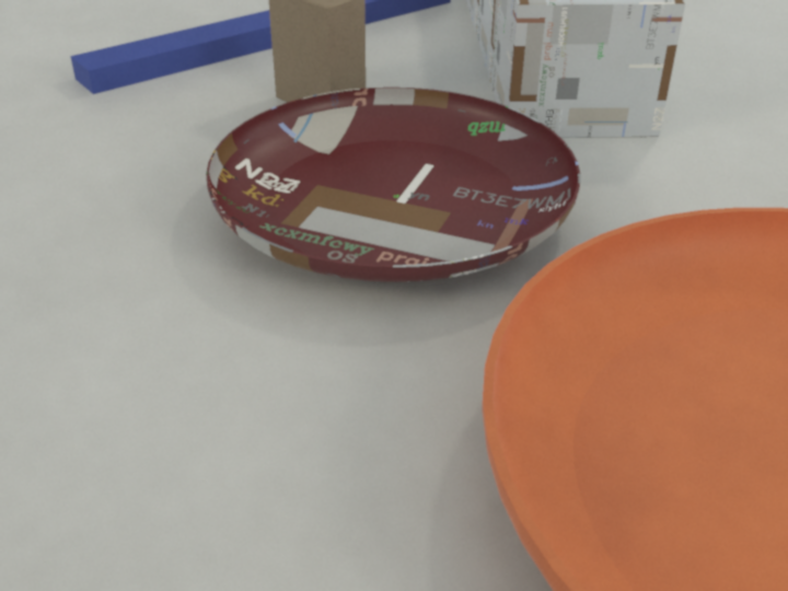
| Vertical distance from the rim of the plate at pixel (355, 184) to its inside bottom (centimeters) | 1.9 |
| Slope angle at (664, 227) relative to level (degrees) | 85 |
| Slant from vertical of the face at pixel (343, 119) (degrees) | 58 |
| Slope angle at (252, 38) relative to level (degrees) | 90 |
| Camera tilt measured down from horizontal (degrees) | 36 |
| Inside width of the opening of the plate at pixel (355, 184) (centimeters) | 16.3 |
